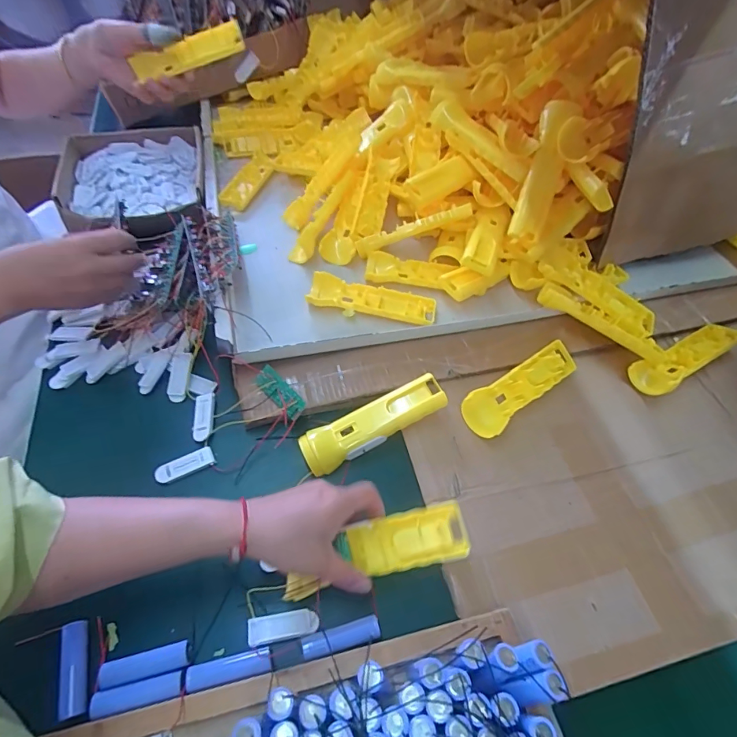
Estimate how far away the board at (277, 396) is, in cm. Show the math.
Edge pixels: (259, 371), (301, 413)
Actual size ≈ 6.6 cm
Size in the image = √((301 − 259)² + (413 − 371)²) = 59 px
Focal length ≈ 430 px
Distance from the camera = focal length × actual size / size in the image = 430 × 6.6 / 59 = 48.1 cm
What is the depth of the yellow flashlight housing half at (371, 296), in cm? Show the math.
Edge pixels: (310, 287), (434, 317)
Actual size ≈ 16.2 cm
Size in the image = √((434 − 310)² + (317 − 287)²) = 128 px
Distance from the camera = focal length × actual size / size in the image = 430 × 16.2 / 128 = 54.4 cm
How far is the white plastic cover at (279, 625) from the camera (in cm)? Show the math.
Edge pixels: (247, 634), (319, 619)
Actual size ≈ 6.2 cm
Size in the image = √((319 − 247)² + (634 − 619)²) = 74 px
Distance from the camera = focal length × actual size / size in the image = 430 × 6.2 / 74 = 36.0 cm
